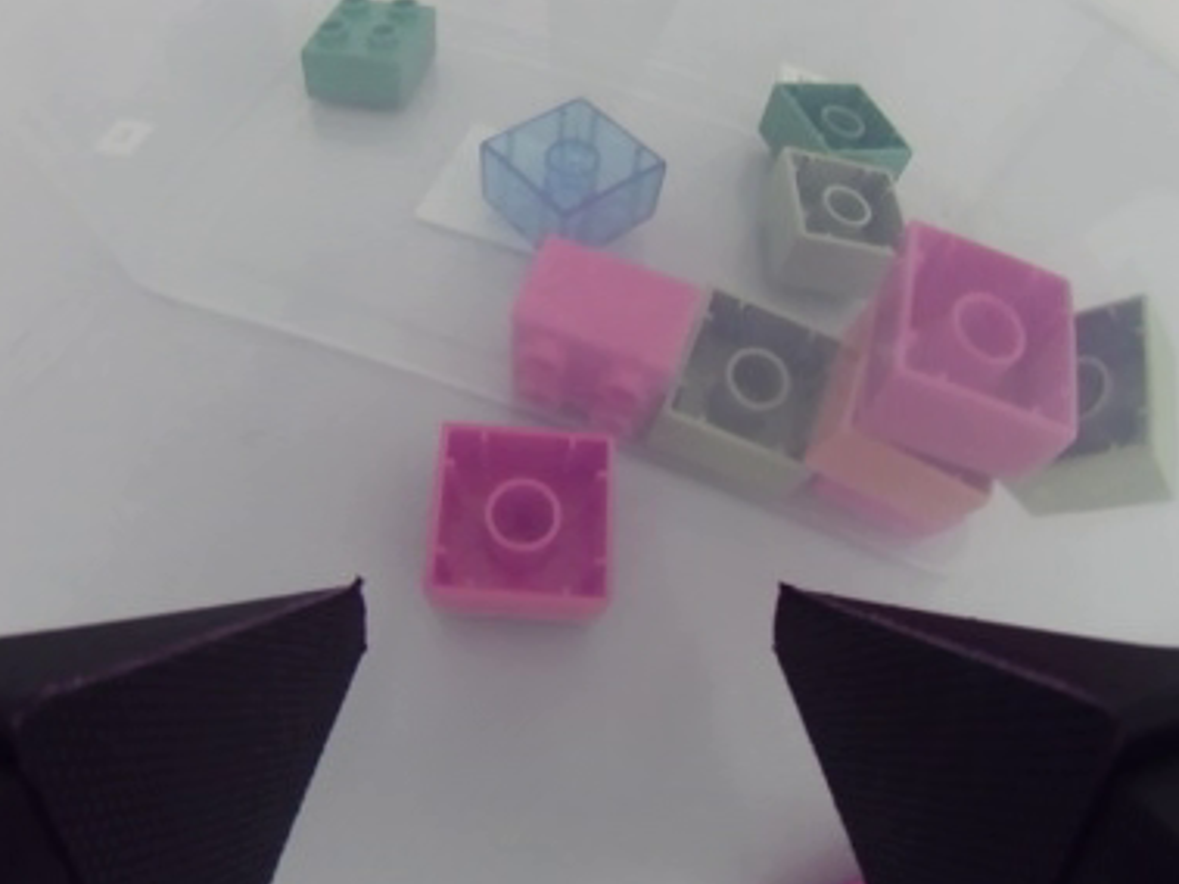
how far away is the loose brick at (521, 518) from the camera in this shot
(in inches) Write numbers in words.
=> Five inches
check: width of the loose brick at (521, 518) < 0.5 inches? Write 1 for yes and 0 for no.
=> 0
